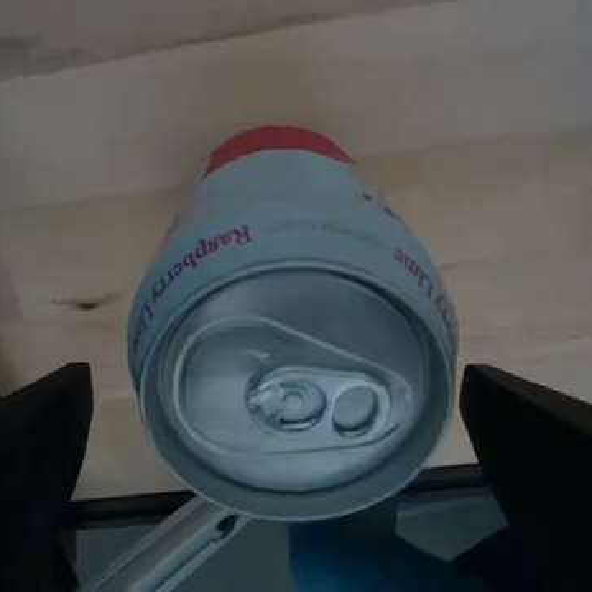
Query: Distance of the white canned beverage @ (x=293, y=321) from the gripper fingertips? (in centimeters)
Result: 3.5cm
